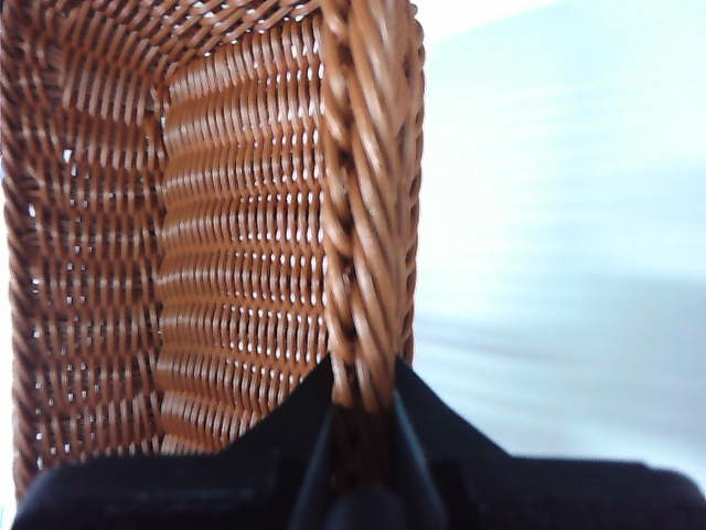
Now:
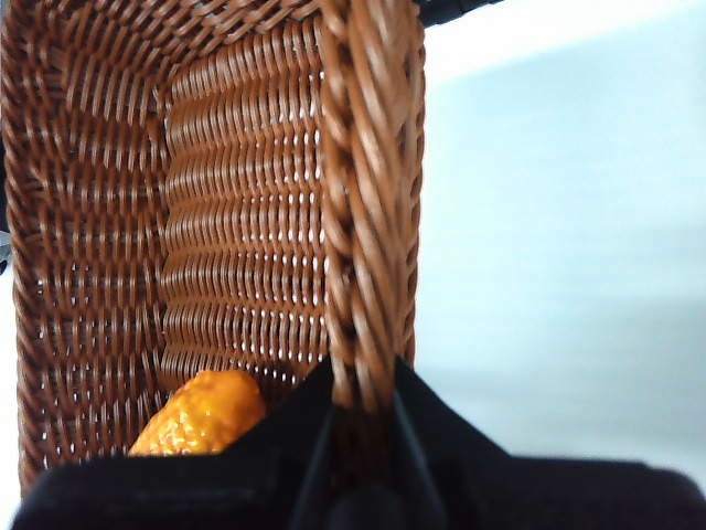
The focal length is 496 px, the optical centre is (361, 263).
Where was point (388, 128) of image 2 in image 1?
moved
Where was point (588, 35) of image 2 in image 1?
out of view
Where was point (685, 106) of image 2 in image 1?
out of view
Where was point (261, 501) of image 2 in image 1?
on the gripper
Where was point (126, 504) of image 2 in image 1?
on the gripper
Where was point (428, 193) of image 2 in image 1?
[506, 58]
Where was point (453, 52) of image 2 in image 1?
out of view
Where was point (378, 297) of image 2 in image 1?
moved
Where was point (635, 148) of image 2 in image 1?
out of view
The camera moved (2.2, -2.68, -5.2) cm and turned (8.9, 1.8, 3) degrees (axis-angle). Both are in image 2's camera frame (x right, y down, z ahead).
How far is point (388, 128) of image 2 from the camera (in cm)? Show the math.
Match in image 1: it moved, so can't triangulate
Depth: about 10.3 cm
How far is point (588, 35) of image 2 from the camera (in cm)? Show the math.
Match in image 1: out of view, so can't triangulate
Depth: about 33.4 cm
